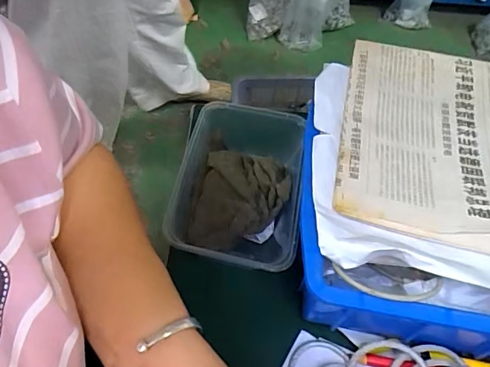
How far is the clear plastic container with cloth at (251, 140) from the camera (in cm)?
39.9
